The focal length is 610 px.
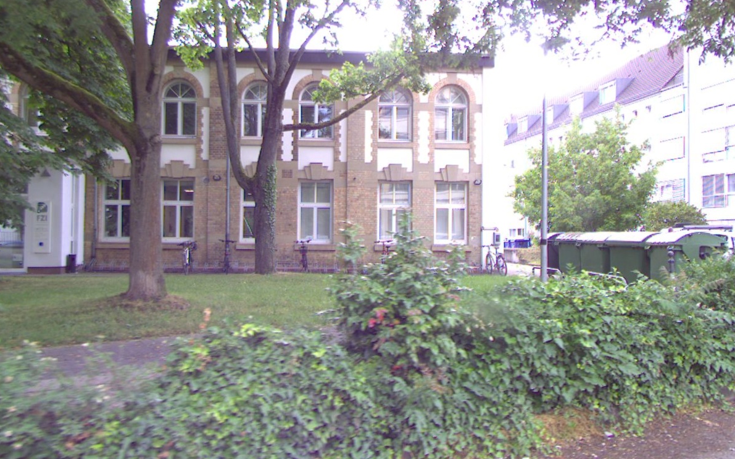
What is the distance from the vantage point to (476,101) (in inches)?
896

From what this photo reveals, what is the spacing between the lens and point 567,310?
15.3ft

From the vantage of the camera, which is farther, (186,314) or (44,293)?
(44,293)

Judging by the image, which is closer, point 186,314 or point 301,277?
point 186,314

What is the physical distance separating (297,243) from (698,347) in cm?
1739

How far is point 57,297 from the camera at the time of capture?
29.2ft

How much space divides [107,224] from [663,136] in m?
42.0

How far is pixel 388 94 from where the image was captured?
22.7 m

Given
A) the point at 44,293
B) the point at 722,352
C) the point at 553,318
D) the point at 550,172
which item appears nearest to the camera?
the point at 553,318

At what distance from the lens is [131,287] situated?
885 centimetres

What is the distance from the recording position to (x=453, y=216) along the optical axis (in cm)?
2341

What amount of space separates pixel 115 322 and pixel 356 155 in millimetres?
15569

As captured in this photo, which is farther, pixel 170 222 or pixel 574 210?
pixel 574 210

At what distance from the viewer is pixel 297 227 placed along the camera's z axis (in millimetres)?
22333

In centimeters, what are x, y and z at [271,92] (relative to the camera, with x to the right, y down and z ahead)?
(-256, -350, 1602)

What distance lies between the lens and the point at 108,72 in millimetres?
14346

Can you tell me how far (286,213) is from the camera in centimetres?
2193

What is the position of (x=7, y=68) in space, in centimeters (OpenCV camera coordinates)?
(-453, -194, 734)

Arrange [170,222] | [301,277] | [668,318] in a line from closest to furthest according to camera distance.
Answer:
[668,318]
[301,277]
[170,222]

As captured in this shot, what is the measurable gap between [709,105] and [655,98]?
17.8 ft

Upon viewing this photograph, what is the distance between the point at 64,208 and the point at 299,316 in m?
14.7

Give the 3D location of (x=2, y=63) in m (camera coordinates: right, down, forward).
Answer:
(-4.54, -1.98, 7.24)

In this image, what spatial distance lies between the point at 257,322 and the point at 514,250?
31.2 meters
